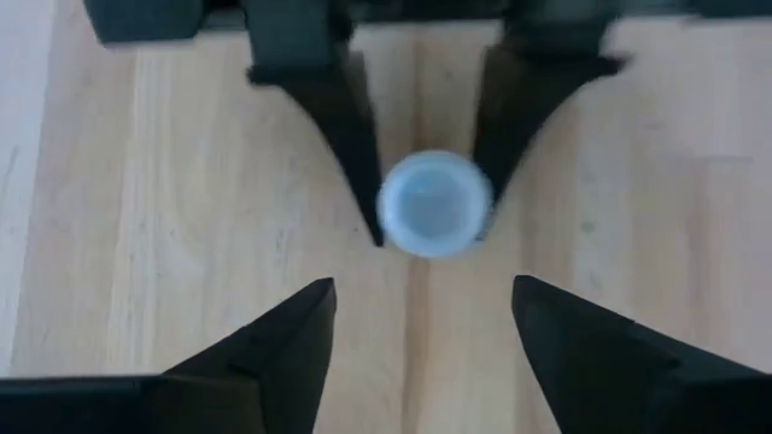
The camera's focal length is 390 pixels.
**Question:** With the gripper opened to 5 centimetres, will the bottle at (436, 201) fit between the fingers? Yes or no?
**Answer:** yes

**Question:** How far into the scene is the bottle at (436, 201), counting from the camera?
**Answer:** Roughly 11.8 centimetres from the viewpoint.

